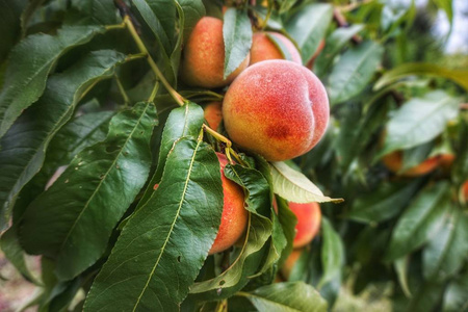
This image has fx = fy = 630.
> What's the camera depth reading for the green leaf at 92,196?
39.8cm
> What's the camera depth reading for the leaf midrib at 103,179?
39.8cm
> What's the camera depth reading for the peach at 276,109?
39.9cm
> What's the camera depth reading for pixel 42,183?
42.0cm
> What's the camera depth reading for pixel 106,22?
45.7cm
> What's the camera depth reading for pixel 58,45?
42.5cm
